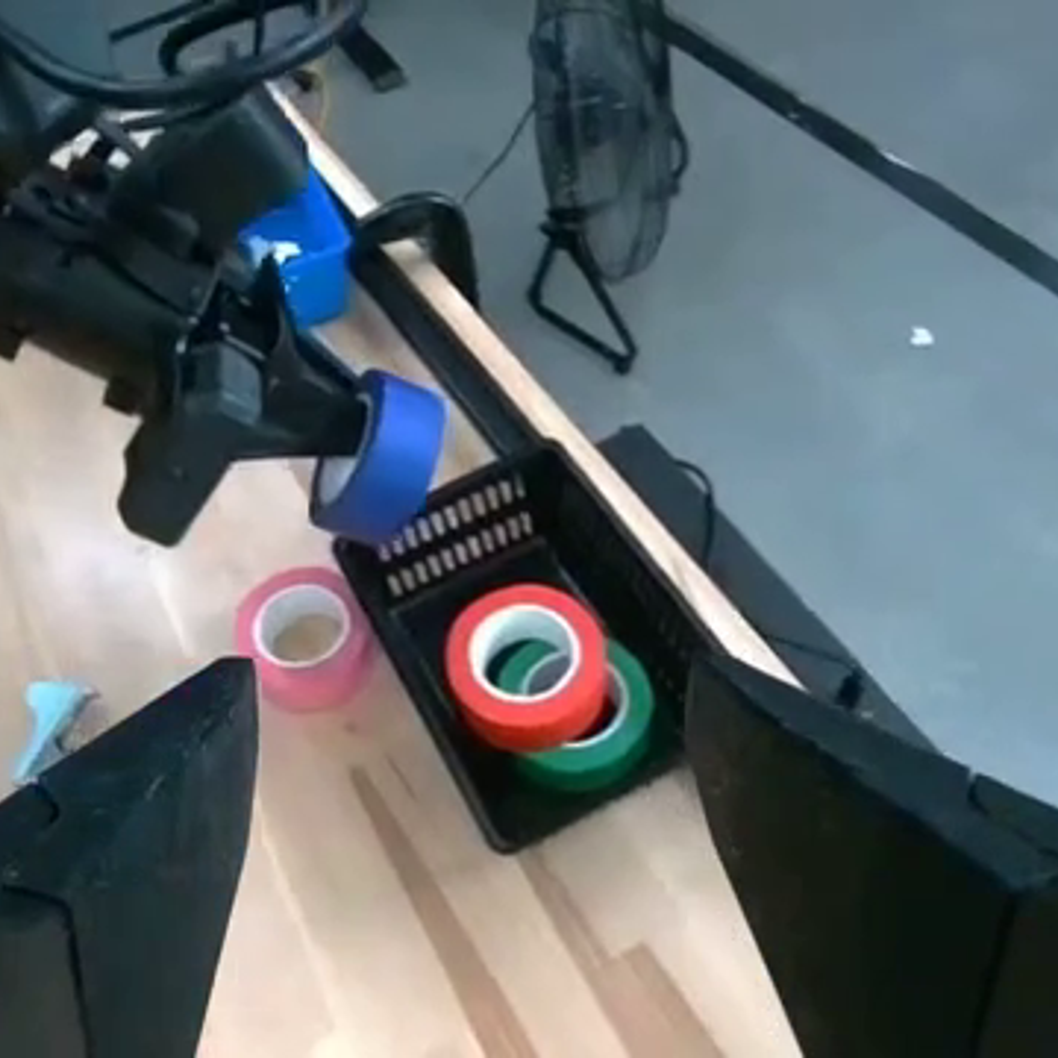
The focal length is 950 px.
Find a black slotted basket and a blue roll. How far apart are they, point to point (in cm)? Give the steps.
Black slotted basket: pixel (518, 527), depth ≈ 44.9 cm
Blue roll: pixel (368, 486), depth ≈ 32.6 cm
Difference in the image plane ≈ 6.9 cm
Depth difference = 44.9 - 32.6 = 12.3 cm
Straight-line distance = √(difference in the image plane² + depth difference²) = √(6.9² + 12.3²) = 14.1 cm
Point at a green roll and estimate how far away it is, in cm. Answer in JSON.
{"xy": [586, 765], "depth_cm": 36.3}
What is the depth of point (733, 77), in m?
2.212
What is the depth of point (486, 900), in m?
0.370
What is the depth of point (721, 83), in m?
2.217
